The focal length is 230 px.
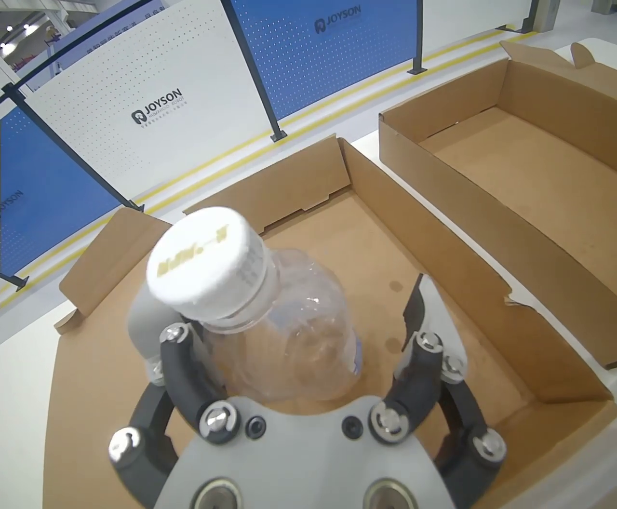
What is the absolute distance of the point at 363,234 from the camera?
0.267 meters

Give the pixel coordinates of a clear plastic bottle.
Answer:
(284, 333)

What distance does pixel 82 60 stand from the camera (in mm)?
1283

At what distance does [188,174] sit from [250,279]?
243.7 centimetres

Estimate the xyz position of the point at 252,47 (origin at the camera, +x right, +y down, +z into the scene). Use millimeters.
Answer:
(-376, -1573, 1589)

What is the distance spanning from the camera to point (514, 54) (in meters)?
0.278

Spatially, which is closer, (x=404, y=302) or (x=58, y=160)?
(x=404, y=302)

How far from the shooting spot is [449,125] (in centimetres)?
32.1

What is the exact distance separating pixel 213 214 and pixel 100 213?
271.7 cm

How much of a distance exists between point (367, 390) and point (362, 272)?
111 mm

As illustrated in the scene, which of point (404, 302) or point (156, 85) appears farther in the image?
point (156, 85)

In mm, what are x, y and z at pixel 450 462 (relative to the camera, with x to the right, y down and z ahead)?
(41, 56, 60)

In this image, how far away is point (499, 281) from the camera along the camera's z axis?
14.7cm

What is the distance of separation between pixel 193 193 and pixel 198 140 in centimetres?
44.9

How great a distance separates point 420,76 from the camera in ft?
6.388

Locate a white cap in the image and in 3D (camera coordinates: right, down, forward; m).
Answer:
[207, 262], at (-0.023, 0.000, 0.054)

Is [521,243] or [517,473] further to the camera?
[521,243]

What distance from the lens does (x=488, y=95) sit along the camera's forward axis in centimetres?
30.4

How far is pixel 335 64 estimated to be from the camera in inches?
73.06
